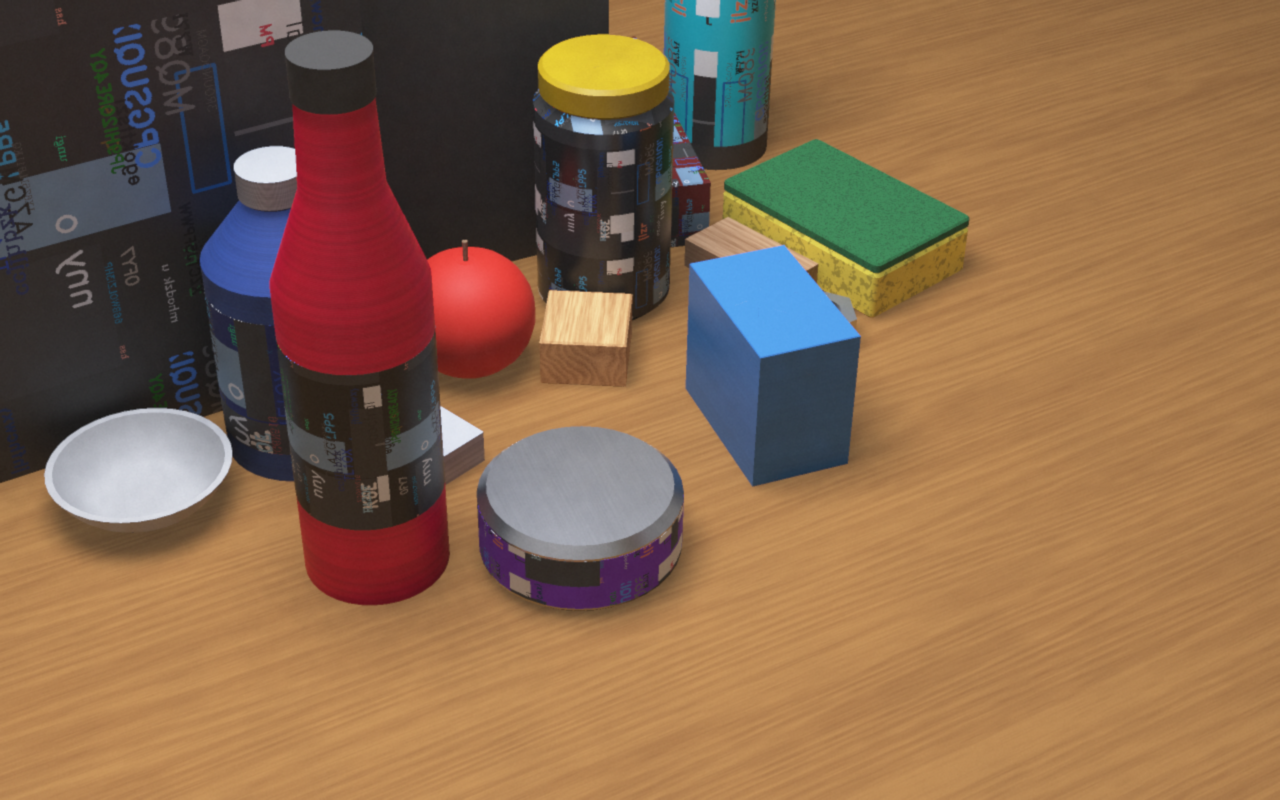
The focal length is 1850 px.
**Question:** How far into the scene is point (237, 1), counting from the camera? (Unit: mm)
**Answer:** 747 mm, roughly.

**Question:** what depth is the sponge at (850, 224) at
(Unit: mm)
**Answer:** About 927 mm from the camera.

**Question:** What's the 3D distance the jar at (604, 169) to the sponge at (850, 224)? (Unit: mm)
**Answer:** They're about 145 mm apart.

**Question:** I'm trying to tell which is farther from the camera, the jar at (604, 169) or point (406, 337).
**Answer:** The jar at (604, 169) is further.

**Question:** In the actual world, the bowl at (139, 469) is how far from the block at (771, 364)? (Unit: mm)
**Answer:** About 280 mm.

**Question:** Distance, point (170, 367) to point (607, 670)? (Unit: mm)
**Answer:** 251 mm or so.

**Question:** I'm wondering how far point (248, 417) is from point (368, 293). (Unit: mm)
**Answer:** roughly 155 mm

